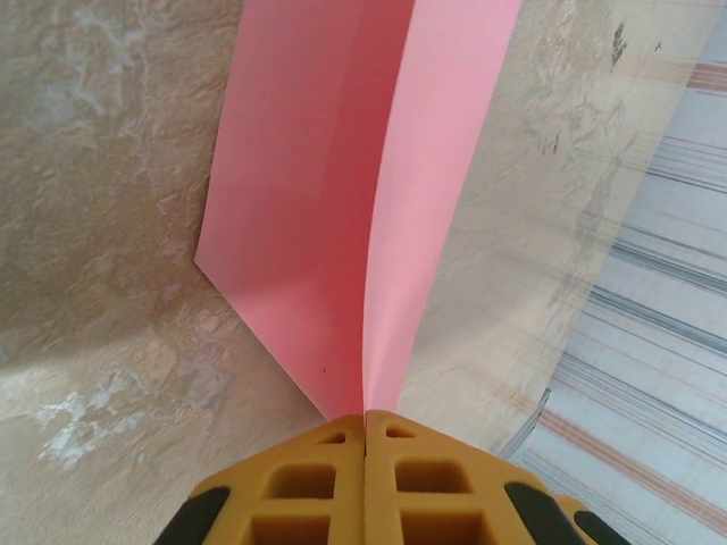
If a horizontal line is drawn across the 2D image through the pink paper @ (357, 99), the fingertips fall below it.
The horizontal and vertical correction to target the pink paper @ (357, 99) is 0.00 metres left and 0.06 metres up.
